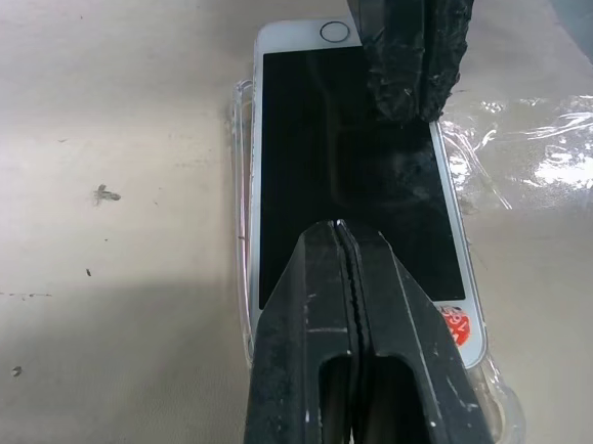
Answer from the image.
**Question:** Depth estimate for the point at (462, 224), please. I need it in mm.
**Answer:** It's roughly 108 mm from the lens.

**Question:** Depth estimate for the point at (102, 354), please. I need it in mm.
**Answer:** It's roughly 93 mm from the lens.

**Question:** Depth estimate for the point at (536, 143), please. I need it in mm.
**Answer:** It's roughly 131 mm from the lens.

